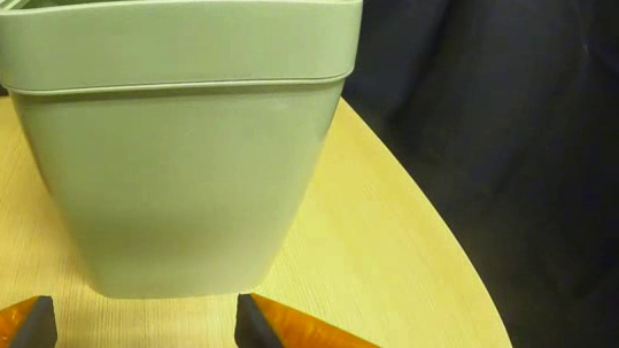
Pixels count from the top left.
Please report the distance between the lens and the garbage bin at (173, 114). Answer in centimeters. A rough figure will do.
Roughly 16 cm

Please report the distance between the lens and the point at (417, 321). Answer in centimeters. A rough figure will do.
Roughly 34 cm

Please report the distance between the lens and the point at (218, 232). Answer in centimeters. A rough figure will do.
Roughly 24 cm

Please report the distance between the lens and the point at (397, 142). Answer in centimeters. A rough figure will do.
Roughly 81 cm

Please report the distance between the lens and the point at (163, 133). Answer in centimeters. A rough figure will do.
Roughly 16 cm

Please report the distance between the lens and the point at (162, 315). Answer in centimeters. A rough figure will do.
Roughly 29 cm

